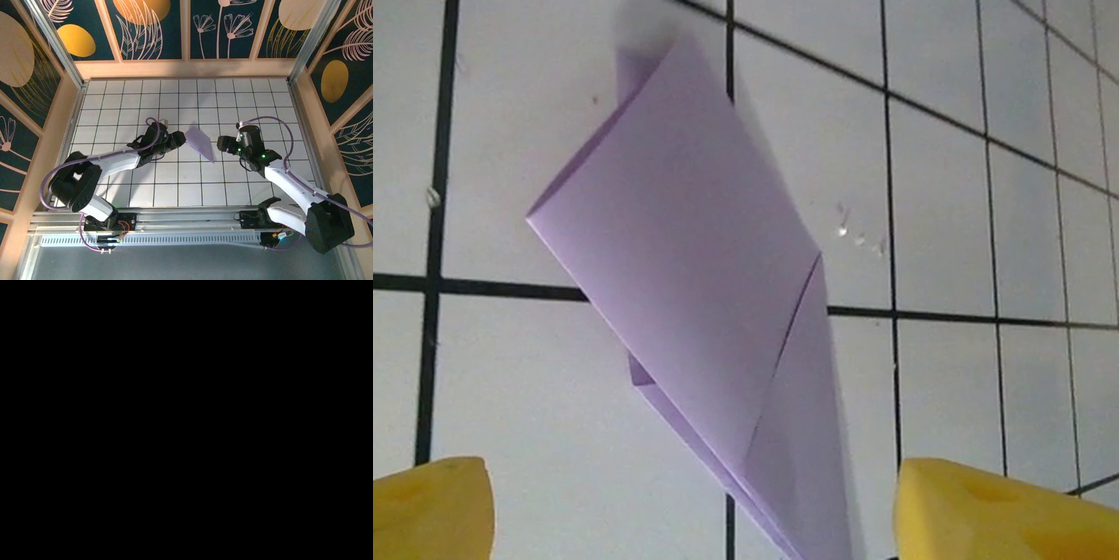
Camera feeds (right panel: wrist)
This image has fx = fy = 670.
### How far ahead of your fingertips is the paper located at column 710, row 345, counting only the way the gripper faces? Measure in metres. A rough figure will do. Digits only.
0.11

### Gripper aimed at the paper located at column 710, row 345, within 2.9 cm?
nope

